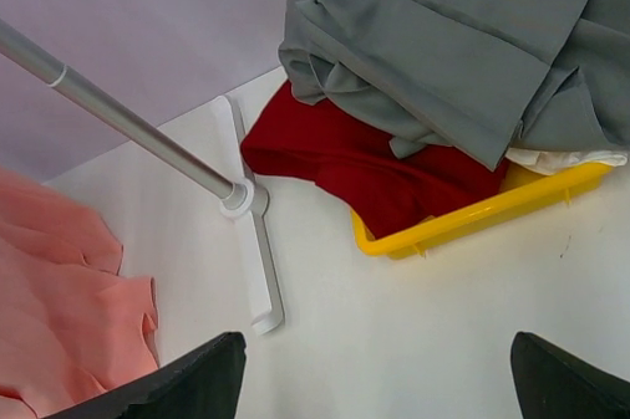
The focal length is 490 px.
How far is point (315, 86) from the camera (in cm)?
51.2
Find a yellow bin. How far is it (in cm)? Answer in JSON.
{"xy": [528, 190], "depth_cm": 42.4}
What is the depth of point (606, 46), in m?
0.364
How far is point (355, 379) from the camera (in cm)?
48.9
